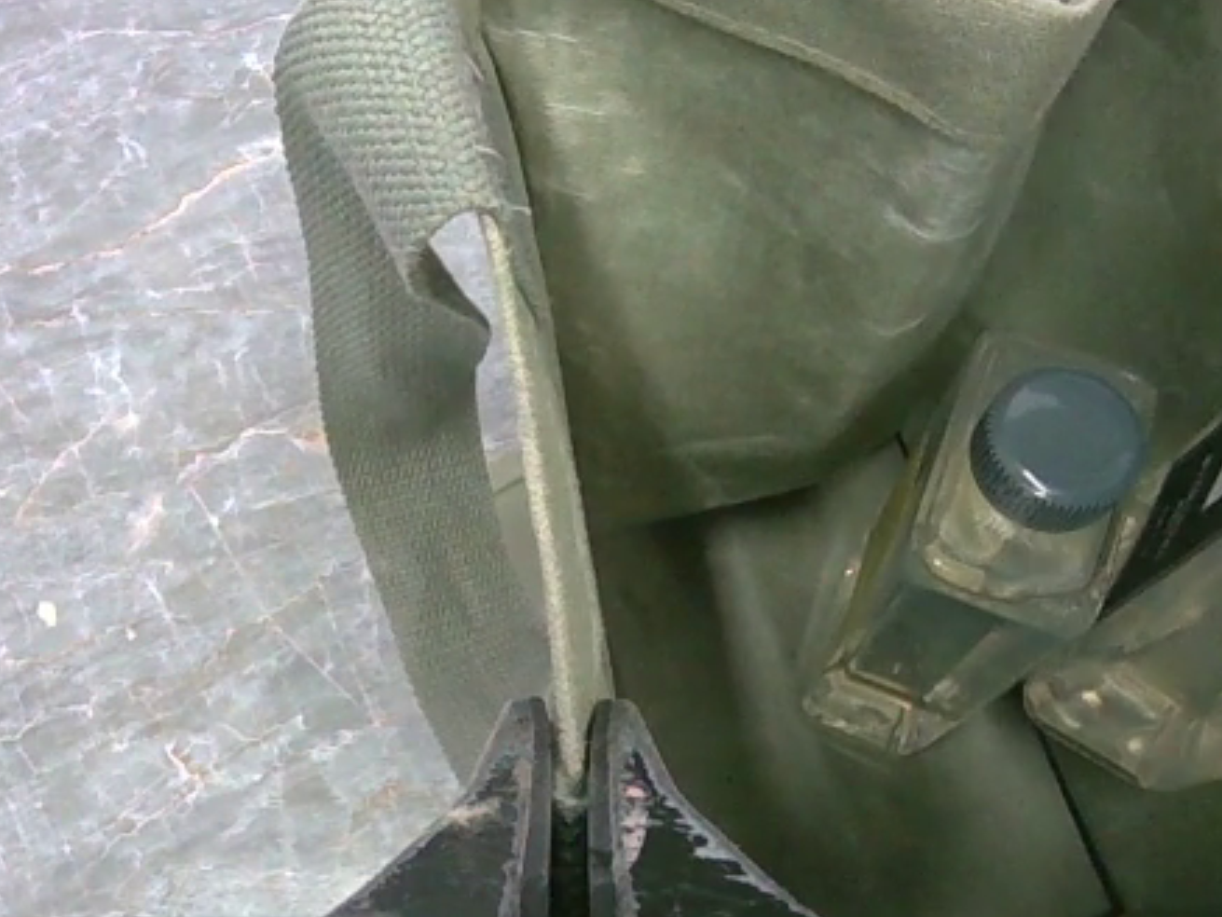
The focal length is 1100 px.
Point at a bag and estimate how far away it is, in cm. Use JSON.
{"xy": [795, 152], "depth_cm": 20.5}
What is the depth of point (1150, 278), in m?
0.277
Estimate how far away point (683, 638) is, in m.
0.402
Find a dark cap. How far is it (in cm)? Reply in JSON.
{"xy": [1058, 451], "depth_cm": 23.8}
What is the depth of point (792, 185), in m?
0.214
